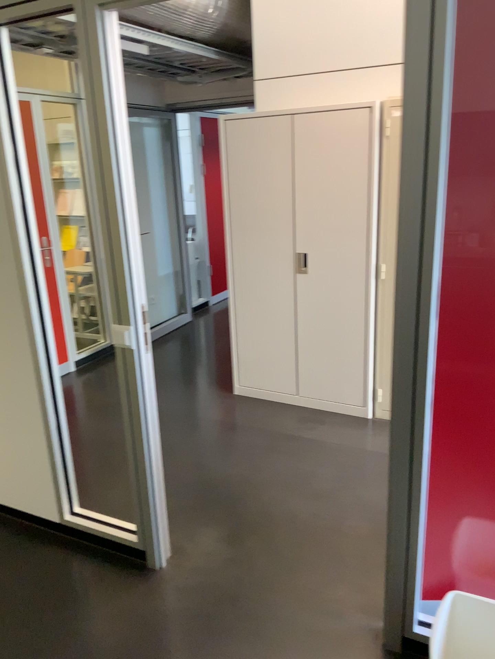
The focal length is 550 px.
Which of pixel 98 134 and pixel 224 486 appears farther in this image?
pixel 224 486

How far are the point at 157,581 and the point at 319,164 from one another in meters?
2.35

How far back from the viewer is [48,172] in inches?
164

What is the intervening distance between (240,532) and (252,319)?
160 cm

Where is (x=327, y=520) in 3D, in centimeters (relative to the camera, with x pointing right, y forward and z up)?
(37, 251, -91)

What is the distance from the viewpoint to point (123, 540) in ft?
7.77

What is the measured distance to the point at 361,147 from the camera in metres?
3.07

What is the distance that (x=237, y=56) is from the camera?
4.09 m

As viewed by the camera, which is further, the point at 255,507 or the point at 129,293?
the point at 255,507

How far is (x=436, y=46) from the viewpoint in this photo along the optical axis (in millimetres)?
1324

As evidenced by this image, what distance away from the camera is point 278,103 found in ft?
12.3

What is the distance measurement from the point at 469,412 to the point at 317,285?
1.76 meters

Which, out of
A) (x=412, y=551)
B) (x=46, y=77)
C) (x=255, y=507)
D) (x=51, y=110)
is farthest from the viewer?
(x=51, y=110)

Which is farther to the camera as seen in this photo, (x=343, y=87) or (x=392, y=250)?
(x=343, y=87)

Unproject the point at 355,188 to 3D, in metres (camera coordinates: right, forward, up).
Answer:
(0.63, 3.15, 0.77)

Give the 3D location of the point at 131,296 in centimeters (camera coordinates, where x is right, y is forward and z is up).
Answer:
(-41, 196, 9)

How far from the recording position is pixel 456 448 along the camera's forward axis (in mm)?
1789

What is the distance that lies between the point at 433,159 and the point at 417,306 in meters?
0.39

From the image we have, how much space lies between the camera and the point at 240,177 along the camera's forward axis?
3.47m

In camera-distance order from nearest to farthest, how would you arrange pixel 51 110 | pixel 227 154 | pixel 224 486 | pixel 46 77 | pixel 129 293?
pixel 129 293 → pixel 224 486 → pixel 227 154 → pixel 46 77 → pixel 51 110

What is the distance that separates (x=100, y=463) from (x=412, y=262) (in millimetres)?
2223

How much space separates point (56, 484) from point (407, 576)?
1.53 m

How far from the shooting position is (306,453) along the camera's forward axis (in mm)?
3111
